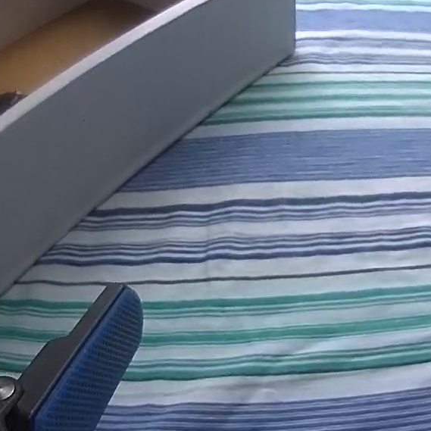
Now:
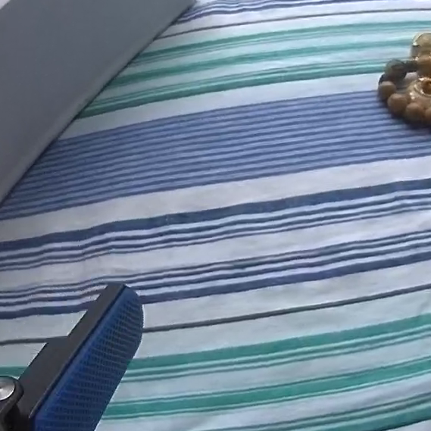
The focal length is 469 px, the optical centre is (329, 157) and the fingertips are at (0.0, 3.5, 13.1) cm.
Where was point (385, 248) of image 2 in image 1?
out of view
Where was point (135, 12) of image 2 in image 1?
[251, 53]
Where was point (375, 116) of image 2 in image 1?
out of view
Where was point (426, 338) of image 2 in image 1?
out of view
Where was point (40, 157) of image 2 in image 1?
[167, 149]
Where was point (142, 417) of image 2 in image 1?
[253, 342]
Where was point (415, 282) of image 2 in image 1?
out of view
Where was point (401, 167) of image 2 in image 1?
out of view
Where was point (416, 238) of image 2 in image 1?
out of view
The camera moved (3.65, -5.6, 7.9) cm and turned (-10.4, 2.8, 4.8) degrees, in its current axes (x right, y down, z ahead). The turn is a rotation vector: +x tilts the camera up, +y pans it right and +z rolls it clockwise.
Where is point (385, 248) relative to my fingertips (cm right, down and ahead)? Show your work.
Same point in image 1: out of view, so can't triangulate
Depth by eye ≈ 22.6 cm
Right of the camera ≈ 2.8 cm
Down from the camera ≈ 4.5 cm
Offset = (right, down, depth) − fingertips = (2.8, 4.5, 22.6) − (0.0, 3.5, 13.1) = (2.8, 1.0, 9.5) cm
Between the fingers? no
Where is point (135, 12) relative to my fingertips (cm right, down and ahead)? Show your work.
Same point in image 1: (251, 53)
Lens distortion: too large to triangulate
Depth by eye ≈ 28.1 cm
Right of the camera ≈ -12.8 cm
Down from the camera ≈ -9.6 cm
Offset = (right, down, depth) − fingertips = (-12.8, -9.6, 28.1) − (0.0, 3.5, 13.1) = (-12.8, -13.1, 15.0) cm
Between the fingers? no
